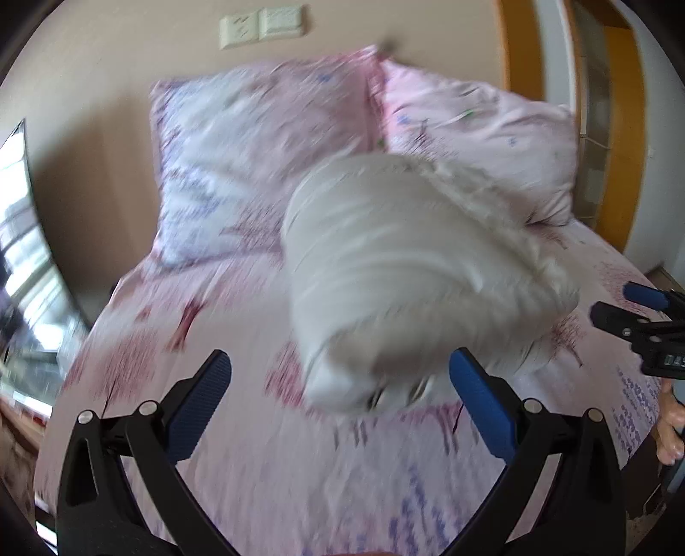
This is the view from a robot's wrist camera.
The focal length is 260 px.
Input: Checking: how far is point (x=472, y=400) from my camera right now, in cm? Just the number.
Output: 8.4
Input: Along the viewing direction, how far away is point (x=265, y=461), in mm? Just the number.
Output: 172
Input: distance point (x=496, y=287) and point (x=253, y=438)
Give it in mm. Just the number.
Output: 225
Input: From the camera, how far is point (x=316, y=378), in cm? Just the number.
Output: 14.2
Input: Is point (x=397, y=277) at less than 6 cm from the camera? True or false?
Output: False
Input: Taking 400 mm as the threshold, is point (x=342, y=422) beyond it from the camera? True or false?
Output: False
